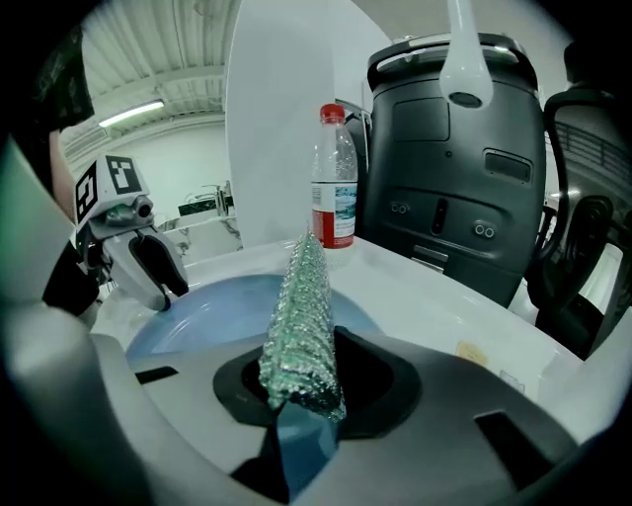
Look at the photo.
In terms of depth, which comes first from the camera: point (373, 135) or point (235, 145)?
Closer: point (235, 145)
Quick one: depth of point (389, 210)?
Its depth is about 43.0cm.
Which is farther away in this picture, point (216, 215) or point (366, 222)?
Point (216, 215) is further.
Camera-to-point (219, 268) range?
22.4cm from the camera.
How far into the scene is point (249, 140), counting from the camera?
Estimated at 22.8cm.
